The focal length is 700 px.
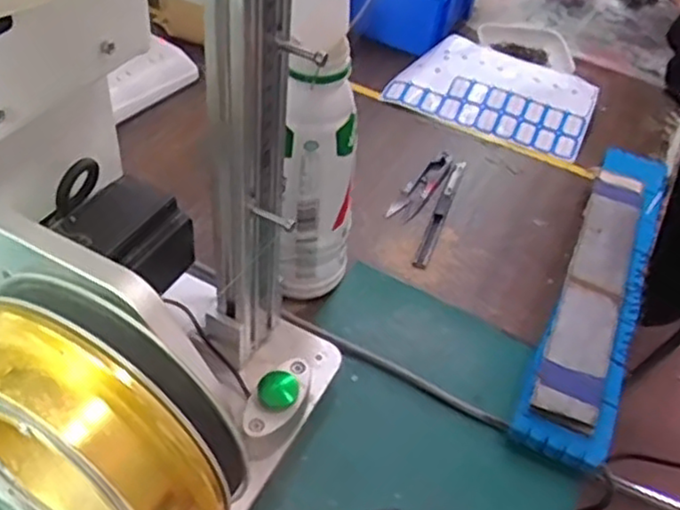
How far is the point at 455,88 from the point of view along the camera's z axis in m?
0.71

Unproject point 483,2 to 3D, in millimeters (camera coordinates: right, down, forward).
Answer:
(172, -304, 848)

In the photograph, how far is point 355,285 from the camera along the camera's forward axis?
52.7cm

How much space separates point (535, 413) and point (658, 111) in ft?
1.41

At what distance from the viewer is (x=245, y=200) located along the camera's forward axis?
35.7 centimetres

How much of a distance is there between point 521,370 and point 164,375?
0.31 metres

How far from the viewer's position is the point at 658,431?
1402 millimetres

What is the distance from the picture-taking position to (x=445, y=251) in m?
0.57

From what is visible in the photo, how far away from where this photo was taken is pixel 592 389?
1.500ft

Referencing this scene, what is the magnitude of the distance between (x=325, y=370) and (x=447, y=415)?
0.287ft

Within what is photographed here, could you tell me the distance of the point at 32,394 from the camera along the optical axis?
8.70 inches

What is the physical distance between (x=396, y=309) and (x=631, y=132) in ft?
1.15

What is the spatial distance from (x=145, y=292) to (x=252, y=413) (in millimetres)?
175

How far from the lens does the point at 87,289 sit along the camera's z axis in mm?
236

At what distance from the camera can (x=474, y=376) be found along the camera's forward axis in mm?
480

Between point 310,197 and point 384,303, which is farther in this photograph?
point 384,303

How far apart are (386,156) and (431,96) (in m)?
0.10

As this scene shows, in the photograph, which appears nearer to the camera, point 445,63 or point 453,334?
point 453,334

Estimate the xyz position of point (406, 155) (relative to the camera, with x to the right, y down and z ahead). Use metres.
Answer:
(0.061, -0.092, 0.647)

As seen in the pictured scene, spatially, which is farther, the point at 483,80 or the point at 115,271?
the point at 483,80

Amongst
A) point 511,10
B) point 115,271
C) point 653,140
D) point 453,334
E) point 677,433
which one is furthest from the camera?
point 677,433

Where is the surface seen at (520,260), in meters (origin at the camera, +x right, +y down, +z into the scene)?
(0.143, 0.005, 0.560)

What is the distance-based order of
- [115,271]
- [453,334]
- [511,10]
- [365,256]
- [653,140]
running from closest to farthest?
[115,271] → [453,334] → [365,256] → [653,140] → [511,10]
